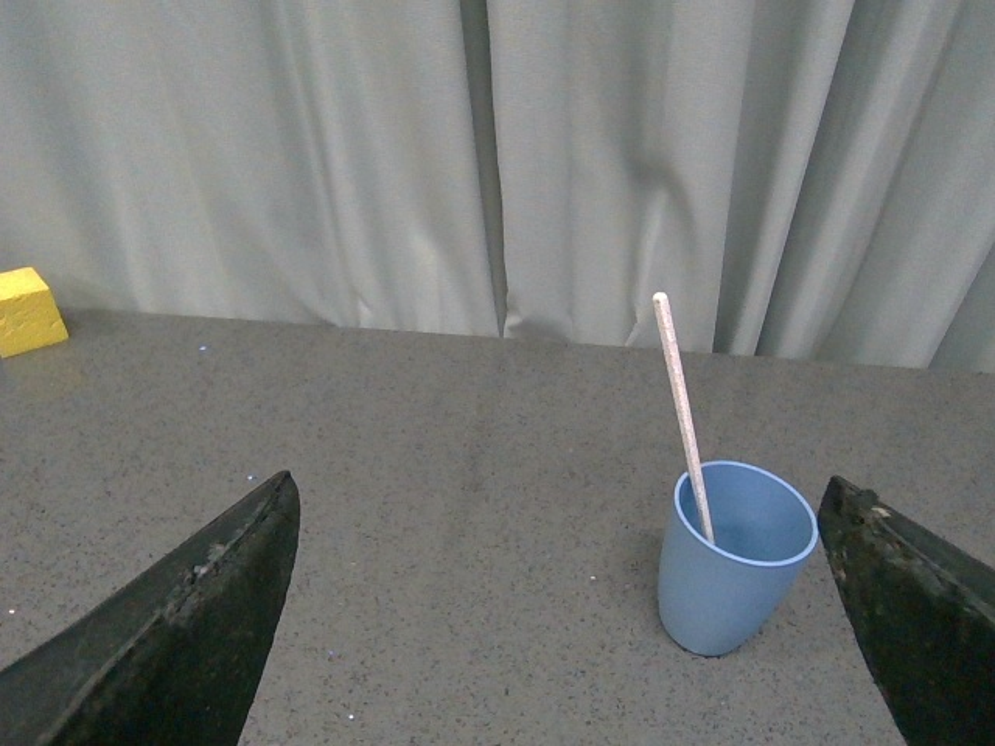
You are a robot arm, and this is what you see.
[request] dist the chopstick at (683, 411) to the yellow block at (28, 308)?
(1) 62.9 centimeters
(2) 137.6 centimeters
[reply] 1
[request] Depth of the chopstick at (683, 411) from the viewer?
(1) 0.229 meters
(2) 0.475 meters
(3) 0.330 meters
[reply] 3
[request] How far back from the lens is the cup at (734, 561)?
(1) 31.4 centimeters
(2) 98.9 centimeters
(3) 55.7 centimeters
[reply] 1
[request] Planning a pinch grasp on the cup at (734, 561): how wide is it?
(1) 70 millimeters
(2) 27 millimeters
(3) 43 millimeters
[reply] 1
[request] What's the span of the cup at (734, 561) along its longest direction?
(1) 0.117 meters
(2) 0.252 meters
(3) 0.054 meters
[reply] 1
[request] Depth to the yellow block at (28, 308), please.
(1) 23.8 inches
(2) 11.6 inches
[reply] 1
